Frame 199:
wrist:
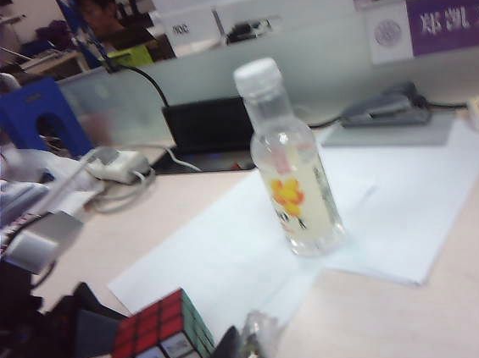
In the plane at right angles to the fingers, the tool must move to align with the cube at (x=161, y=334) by 75 mm to the left and 156 mm down.
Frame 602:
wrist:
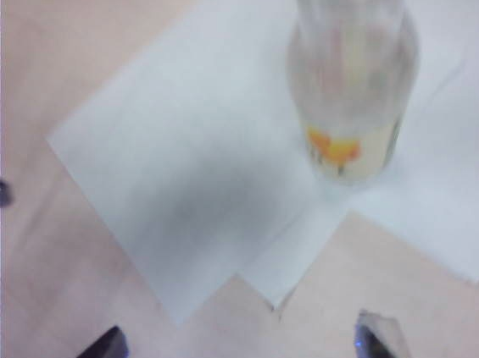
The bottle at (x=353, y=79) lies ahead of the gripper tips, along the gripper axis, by 103 mm.
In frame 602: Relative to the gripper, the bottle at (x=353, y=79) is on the right.
